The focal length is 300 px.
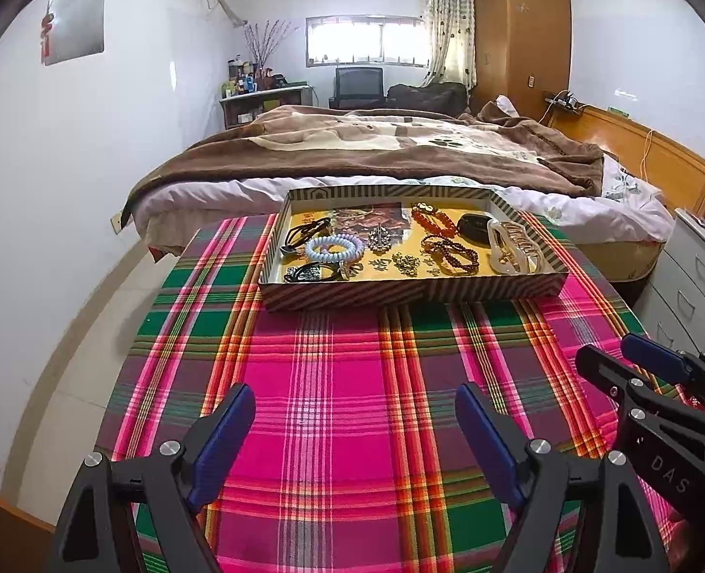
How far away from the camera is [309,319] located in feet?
0.887

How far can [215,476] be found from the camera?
0.070 m

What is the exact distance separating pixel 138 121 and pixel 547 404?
1938mm

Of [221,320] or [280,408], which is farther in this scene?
[221,320]

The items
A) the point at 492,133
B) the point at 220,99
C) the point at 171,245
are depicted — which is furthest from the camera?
the point at 220,99

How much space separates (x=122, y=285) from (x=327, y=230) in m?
1.358

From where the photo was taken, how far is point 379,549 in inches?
4.76

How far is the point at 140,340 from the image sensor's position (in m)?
0.247

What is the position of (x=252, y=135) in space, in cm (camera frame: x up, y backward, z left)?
(57.0, -97.4, 37.4)

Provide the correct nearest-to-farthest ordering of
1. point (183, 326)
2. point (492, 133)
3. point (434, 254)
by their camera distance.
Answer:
point (183, 326)
point (434, 254)
point (492, 133)

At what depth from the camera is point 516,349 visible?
0.770 feet

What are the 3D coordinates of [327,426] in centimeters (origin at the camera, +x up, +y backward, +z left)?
(-9.6, -18.9, 1.8)

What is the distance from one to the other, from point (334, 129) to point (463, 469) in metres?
1.156

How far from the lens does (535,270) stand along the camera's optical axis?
276mm

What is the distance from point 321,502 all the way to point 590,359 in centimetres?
17.6

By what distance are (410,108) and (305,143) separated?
1.645 meters

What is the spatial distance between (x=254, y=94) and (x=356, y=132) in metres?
1.661

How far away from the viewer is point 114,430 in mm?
168

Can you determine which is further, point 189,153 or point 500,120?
point 500,120

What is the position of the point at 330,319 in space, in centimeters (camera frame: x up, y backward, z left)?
(-3.0, -26.9, 2.0)

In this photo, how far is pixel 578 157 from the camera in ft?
3.060

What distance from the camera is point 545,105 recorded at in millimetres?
1563

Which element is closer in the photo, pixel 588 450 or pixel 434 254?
pixel 588 450
